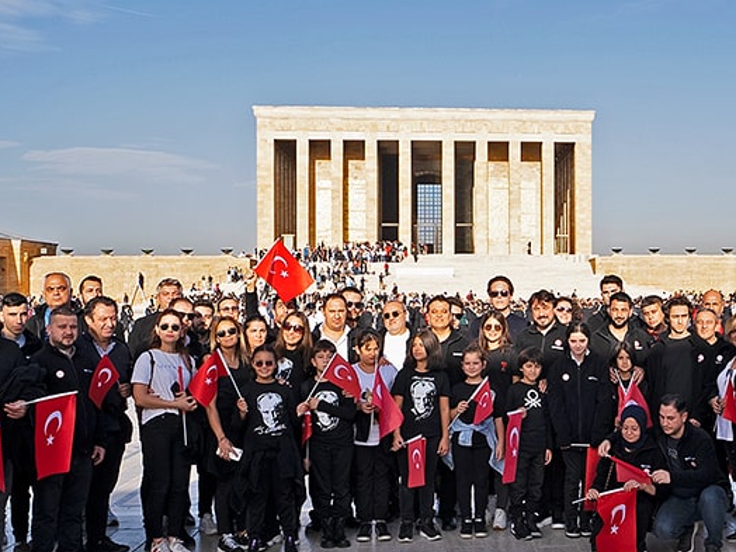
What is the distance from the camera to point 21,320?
300 inches

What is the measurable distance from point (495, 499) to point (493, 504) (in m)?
0.15

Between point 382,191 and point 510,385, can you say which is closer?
point 510,385

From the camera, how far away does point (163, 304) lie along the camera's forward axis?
28.8 ft

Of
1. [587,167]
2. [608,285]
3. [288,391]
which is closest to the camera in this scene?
[288,391]

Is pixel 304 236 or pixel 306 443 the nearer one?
pixel 306 443

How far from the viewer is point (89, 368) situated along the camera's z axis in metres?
7.65

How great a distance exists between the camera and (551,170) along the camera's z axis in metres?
57.1

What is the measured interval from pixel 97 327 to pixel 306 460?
1672 millimetres

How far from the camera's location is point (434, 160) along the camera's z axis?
62.1 meters

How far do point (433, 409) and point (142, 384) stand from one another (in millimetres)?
1937

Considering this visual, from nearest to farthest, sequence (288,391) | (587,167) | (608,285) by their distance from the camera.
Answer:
(288,391) → (608,285) → (587,167)

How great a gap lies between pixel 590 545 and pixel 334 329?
96.4 inches

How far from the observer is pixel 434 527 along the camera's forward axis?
819cm

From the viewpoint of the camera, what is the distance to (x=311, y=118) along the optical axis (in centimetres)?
5626

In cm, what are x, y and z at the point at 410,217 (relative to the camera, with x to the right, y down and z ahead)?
(223, -294, 5697)

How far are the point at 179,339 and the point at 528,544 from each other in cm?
278

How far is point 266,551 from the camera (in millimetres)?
7912

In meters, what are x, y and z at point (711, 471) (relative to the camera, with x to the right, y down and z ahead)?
(2.26, 1.30, 7.21)

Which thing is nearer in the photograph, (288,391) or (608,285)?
(288,391)

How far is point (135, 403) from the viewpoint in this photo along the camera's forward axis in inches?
305

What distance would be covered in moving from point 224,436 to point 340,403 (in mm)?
783

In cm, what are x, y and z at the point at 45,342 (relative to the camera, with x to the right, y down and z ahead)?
(-205, 43, 788)
